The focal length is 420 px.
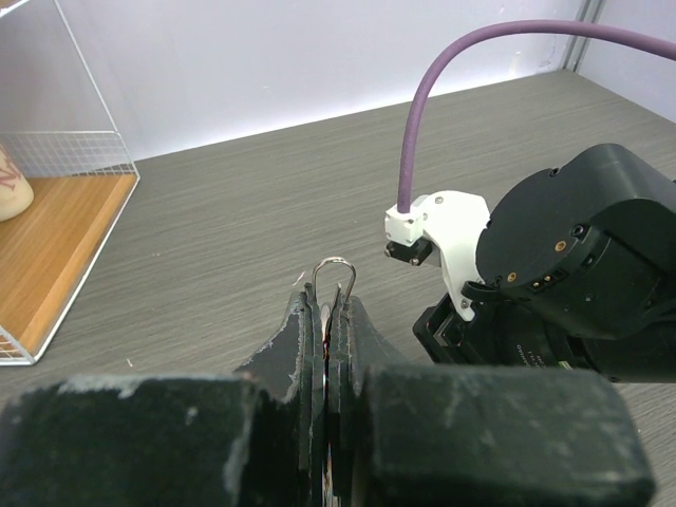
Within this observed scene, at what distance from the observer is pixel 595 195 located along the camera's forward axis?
0.141 meters

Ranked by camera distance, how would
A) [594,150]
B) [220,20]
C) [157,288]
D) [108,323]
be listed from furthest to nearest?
[220,20] > [157,288] > [108,323] > [594,150]

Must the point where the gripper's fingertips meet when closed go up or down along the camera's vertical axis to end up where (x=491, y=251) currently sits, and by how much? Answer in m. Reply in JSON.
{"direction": "up", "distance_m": 0.020}

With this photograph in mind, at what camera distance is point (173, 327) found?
416 mm

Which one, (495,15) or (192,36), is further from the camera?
(495,15)

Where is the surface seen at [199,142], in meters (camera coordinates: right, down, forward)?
(-0.228, -0.186, 0.674)

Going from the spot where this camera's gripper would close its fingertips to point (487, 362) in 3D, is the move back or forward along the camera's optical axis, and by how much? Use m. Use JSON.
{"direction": "forward", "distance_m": 0.094}

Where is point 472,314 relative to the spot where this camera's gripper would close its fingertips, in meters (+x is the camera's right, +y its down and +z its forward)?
(0.081, 0.016, 0.092)

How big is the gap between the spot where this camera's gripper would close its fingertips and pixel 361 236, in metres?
0.358

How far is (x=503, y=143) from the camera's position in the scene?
0.645 metres

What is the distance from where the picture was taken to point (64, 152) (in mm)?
584

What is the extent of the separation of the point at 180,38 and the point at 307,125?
0.226 metres

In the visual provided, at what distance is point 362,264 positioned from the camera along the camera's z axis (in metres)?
0.469

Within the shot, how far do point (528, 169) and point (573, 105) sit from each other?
0.245 metres

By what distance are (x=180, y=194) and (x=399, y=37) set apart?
1.446 ft

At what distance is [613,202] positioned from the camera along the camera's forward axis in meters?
0.134

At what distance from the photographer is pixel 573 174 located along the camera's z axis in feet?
0.509

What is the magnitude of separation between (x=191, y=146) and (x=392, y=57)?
1.211ft

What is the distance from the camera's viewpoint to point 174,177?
0.599m

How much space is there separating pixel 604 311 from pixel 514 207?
0.054 metres

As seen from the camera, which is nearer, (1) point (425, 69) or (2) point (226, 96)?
(2) point (226, 96)

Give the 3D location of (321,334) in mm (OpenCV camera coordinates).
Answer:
(-4, 19, 103)

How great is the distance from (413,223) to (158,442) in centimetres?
21.9

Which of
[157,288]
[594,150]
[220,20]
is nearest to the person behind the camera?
[594,150]

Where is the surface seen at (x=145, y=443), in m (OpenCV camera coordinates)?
(-0.015, 0.014, 0.031)

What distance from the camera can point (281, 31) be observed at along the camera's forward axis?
612mm
